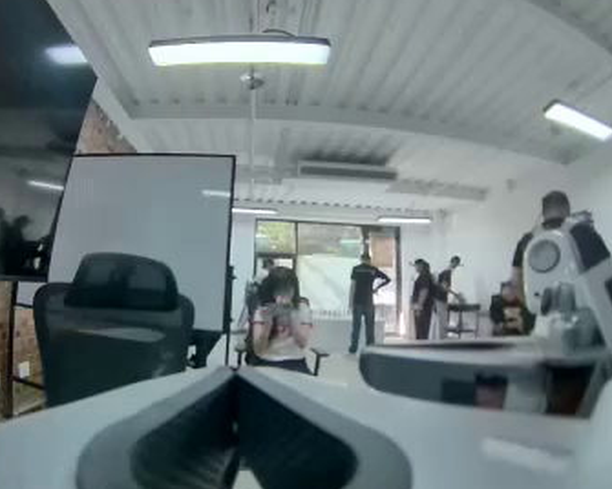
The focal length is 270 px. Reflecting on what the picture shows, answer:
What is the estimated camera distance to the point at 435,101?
2.421 metres

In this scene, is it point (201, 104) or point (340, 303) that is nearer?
point (201, 104)

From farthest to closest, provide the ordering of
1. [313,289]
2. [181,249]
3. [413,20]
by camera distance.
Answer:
[313,289]
[413,20]
[181,249]

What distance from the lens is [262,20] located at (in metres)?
1.508

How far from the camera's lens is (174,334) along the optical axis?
74.8 centimetres

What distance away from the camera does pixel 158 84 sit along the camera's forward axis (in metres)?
1.968

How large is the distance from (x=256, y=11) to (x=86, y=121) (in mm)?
1392

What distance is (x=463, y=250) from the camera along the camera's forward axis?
4.750 meters

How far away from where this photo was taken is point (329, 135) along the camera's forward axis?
116.58 inches

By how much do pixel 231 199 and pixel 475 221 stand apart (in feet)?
15.615

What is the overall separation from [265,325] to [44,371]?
119.7 centimetres

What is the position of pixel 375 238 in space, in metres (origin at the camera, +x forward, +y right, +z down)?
(4.793, 1.166, -0.104)

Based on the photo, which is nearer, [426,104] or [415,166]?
[426,104]

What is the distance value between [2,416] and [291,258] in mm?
3910

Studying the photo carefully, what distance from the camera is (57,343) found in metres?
0.480

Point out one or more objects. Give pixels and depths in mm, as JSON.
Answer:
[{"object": "seated person", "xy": [274, 320], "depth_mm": 1559}, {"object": "whiteboard", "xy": [156, 225], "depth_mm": 1085}]

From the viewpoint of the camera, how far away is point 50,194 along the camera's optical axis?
0.477m

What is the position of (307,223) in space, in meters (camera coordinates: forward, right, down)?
(4.473, 0.035, -0.334)
